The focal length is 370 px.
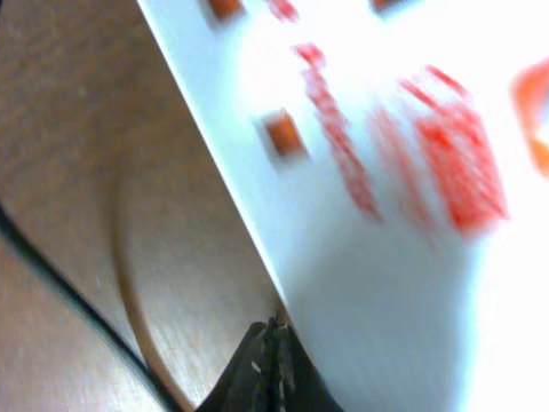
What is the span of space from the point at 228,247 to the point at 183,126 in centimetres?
3.6

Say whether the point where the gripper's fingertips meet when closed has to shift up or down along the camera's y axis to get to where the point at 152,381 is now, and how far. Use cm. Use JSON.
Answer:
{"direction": "down", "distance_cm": 3.0}

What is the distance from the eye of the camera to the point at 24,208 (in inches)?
5.04

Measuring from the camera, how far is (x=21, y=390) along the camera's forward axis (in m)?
0.161

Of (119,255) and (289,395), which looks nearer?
(289,395)

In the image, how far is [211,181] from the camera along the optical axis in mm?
104

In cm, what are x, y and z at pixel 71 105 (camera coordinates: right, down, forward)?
(-6.0, -3.0, 11.0)

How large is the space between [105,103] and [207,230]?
0.153 ft

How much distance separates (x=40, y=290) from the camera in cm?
13.8

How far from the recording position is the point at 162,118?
102mm

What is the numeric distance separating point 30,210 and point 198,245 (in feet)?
0.211

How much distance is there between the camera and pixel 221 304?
11.6cm

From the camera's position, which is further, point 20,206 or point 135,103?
point 20,206

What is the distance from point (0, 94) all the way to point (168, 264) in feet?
0.248

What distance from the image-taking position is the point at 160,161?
0.107 metres

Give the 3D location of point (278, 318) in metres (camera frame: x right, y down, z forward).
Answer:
(0.001, 0.034, 0.111)

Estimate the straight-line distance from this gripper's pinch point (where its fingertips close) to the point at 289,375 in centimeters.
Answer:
3.0

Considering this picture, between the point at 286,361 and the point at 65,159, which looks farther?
the point at 65,159

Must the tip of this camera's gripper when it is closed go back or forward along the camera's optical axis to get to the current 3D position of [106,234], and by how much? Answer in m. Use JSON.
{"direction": "forward", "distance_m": 0.026}

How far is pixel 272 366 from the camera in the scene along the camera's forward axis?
7.5 centimetres

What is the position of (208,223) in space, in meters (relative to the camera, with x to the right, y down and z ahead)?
(-0.019, 0.005, 0.108)

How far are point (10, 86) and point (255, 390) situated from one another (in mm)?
116

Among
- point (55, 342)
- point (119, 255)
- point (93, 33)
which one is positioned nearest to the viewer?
point (93, 33)

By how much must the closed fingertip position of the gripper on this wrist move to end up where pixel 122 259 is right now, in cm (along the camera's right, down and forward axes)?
(-5.0, -1.7, 2.7)

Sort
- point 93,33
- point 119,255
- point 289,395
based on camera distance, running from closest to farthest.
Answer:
1. point 289,395
2. point 93,33
3. point 119,255

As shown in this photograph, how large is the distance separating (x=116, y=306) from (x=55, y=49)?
0.273 feet

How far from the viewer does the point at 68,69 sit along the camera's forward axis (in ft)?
0.349
